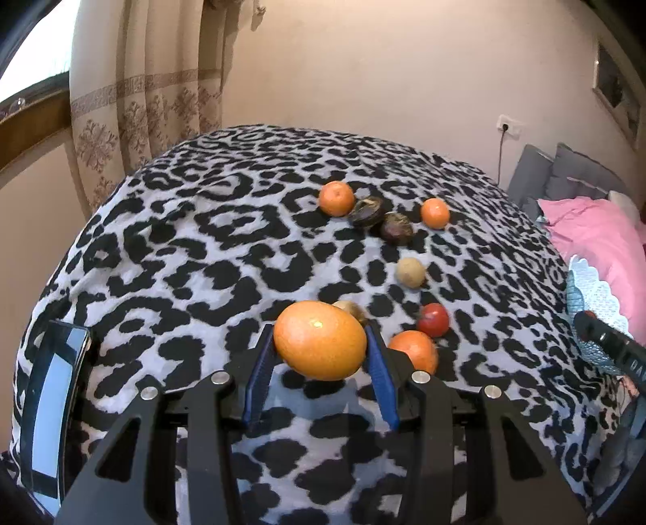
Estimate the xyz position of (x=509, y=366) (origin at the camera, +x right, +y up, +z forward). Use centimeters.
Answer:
(17.3, -9.2, 16.4)

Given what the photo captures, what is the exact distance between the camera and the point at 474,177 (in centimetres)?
48.6

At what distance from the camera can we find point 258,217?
0.836 ft

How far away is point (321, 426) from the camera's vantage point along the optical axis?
0.125 meters

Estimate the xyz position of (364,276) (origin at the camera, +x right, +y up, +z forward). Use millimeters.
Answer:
(39, -8, 221)

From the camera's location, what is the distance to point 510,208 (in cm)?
40.4

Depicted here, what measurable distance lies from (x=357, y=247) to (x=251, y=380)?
190 millimetres

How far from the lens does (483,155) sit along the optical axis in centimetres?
107.1

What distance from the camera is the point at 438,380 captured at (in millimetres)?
70

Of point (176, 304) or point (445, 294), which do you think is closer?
point (176, 304)

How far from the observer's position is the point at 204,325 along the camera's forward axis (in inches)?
6.38

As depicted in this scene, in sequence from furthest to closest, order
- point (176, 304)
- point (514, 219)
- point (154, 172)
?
point (514, 219)
point (154, 172)
point (176, 304)

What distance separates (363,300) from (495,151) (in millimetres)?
1445

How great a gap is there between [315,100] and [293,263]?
43.74 inches

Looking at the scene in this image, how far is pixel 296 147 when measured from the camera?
411mm

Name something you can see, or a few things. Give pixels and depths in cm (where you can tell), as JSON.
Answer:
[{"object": "phone", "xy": [53, 411]}, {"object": "tomato", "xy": [433, 320], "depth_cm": 17.2}, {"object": "basket", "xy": [594, 299]}]

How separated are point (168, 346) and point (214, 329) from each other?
3.8 centimetres

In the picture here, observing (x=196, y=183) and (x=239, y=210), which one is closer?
(x=239, y=210)
